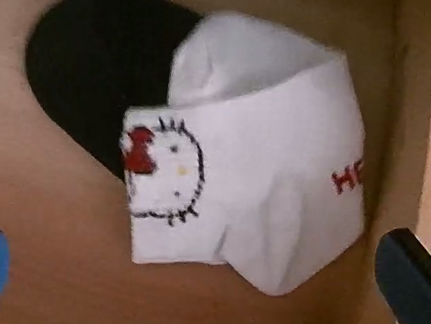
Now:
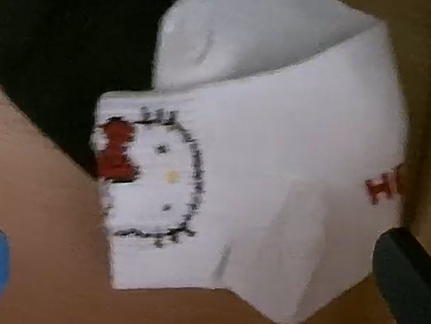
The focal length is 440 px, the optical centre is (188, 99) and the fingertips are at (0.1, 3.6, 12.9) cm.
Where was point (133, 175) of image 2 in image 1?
[151, 168]
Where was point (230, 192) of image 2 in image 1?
[226, 182]
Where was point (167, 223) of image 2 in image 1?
[177, 206]
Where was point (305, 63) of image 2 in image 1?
[283, 84]
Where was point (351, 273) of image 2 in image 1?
[327, 251]
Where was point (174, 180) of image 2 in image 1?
[183, 172]
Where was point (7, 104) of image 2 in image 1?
[45, 117]
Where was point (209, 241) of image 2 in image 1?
[210, 222]
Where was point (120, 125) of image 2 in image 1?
[142, 132]
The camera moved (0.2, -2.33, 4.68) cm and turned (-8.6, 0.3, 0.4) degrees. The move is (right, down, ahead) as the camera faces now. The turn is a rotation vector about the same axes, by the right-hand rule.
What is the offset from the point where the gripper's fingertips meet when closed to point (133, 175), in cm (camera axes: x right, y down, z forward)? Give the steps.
In image 1: (151, 168)
Lens distortion: small
Corrected for the turn = (151, 168) rotated by (8.6, -0.3, -0.4) degrees = (149, 102)
Parallax in y = 102 - 175 = -73 px
Pixels from centre = 102 - 99 = 3 px
Depth = (focal length · move down - pixels from centre · move ahead) / parallax = (440 · (-2.33) - 3 · 4.68) / (-73) = (-1025.2 - 14.04) / (-73) = -1039.24 / (-73) = 14.2 cm
Right of the camera = (x - centre x) · depth / focal length = (133 - 188) · 14.2 / 440 = -1.8 cm
Down from the camera = (y - centre y) · depth / focal length = (175 - 99) · 14.2 / 440 = 2.5 cm
Offset = (right, down, depth) - fingertips = (-1.8, 2.5, 14.2) - (0.1, 3.6, 12.9) = (-1.9, -1.1, 1.3) cm
Between the fingers? no
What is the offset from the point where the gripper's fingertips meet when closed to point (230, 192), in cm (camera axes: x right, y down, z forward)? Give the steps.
In image 1: (226, 182)
Lens distortion: small
Corrected for the turn = (226, 182) rotated by (8.6, -0.3, -0.4) degrees = (223, 115)
Parallax in y = 115 - 192 = -77 px
Pixels from centre = 115 - 99 = 16 px
Depth = (focal length · move down - pixels from centre · move ahead) / parallax = (440 · (-2.33) - 16 · 4.68) / (-77) = (-1025.2 - 74.88) / (-77) = -1100.08 / (-77) = 14.3 cm
Right of the camera = (x - centre x) · depth / focal length = (230 - 188) · 14.3 / 440 = 1.4 cm
Down from the camera = (y - centre y) · depth / focal length = (192 - 99) · 14.3 / 440 = 3.0 cm
Offset = (right, down, depth) - fingertips = (1.4, 3.0, 14.3) - (0.1, 3.6, 12.9) = (1.3, -0.6, 1.4) cm
Between the fingers? maybe
